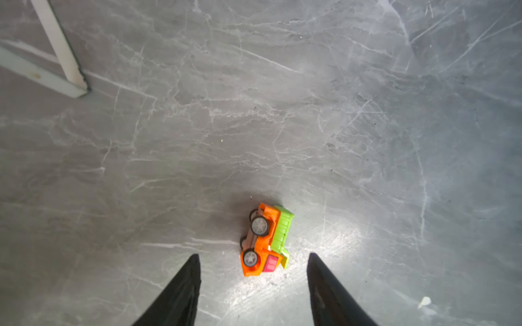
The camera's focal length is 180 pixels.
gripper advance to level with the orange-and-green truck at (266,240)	3.0 centimetres.
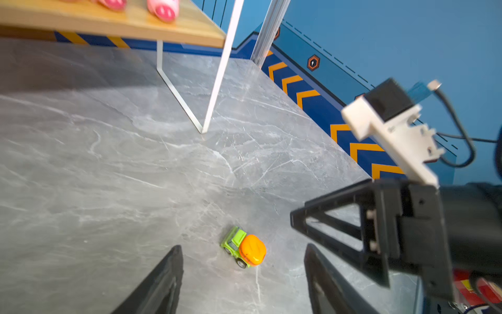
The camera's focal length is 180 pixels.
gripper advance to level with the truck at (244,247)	7.5 centimetres.
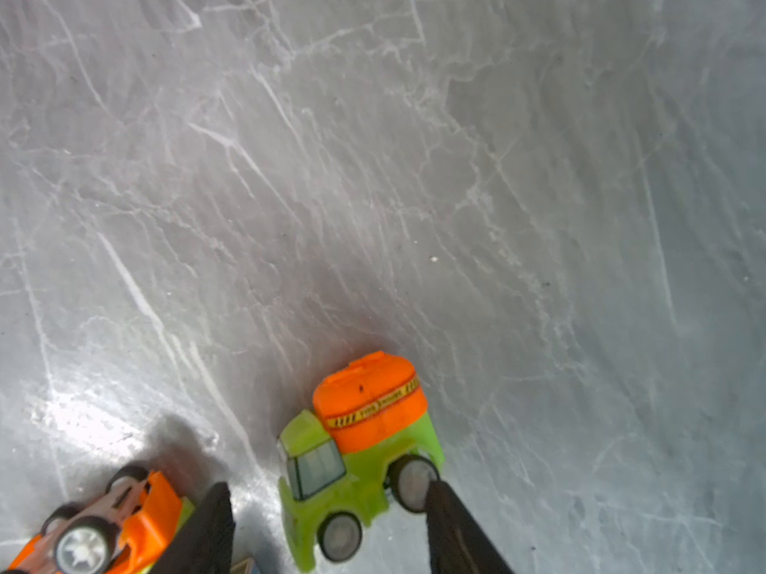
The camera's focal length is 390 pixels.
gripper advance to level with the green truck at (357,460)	0.8 centimetres.
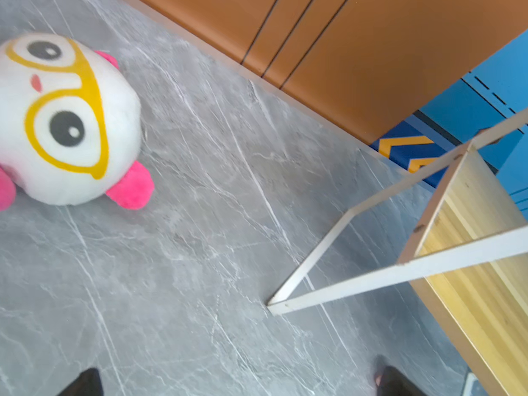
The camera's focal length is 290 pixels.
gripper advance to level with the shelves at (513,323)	8.9 centimetres.
